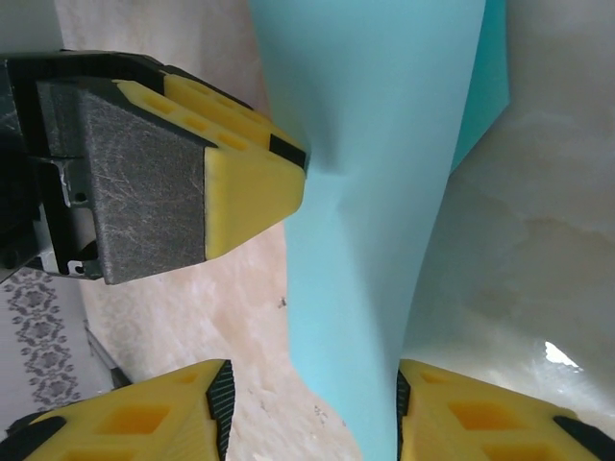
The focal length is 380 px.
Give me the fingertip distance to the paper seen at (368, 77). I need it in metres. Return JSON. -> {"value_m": 0.091}
